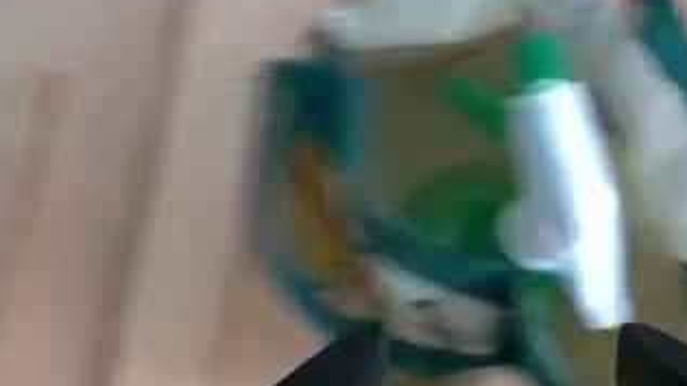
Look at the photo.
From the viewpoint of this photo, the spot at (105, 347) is 13.1 inches away.
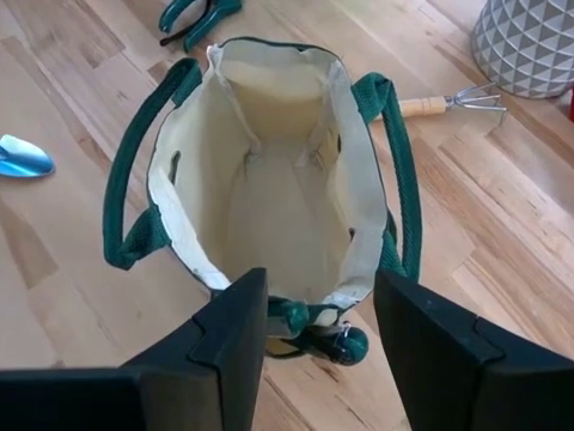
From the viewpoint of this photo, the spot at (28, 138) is 15.8 inches away.
